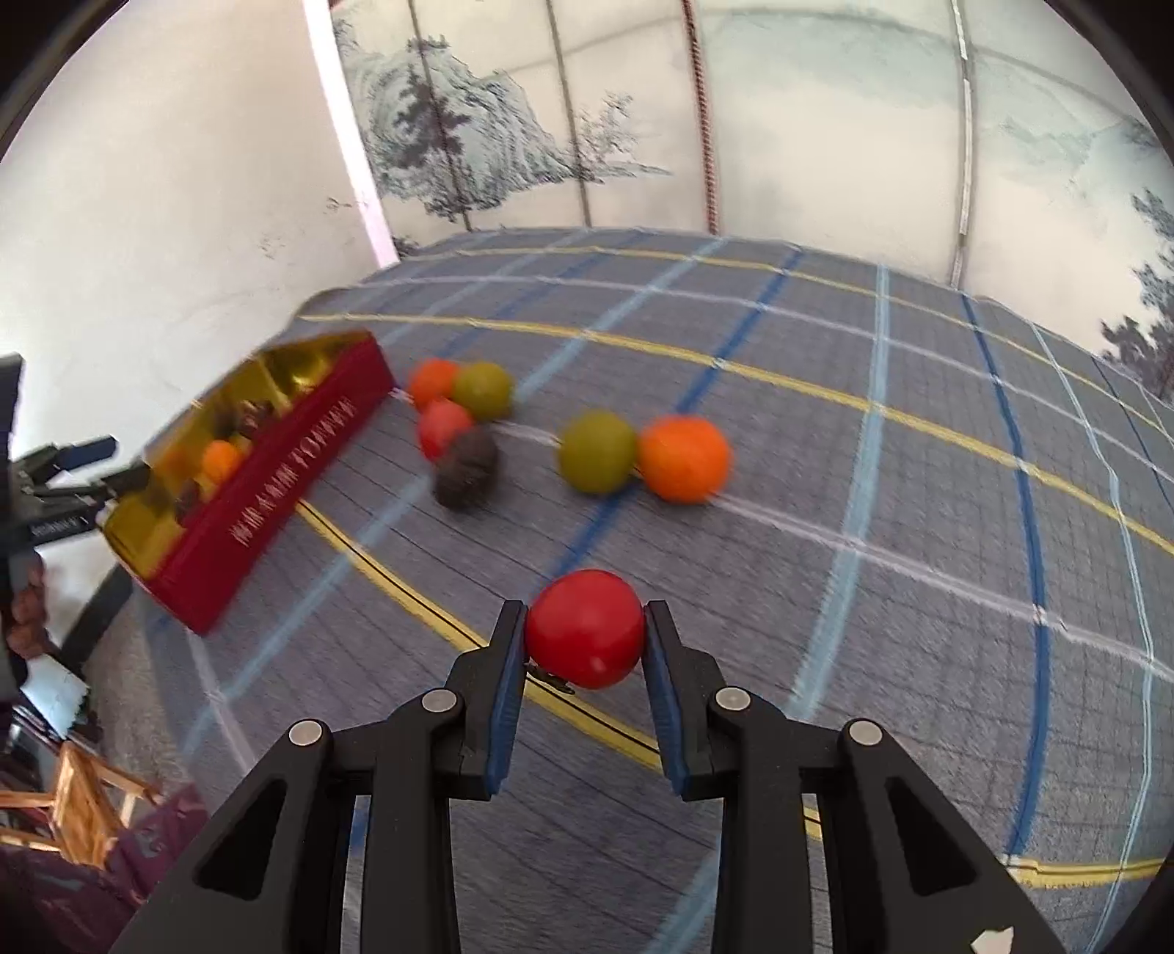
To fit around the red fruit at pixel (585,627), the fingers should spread 3 cm.
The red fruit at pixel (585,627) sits 10 cm from the camera.
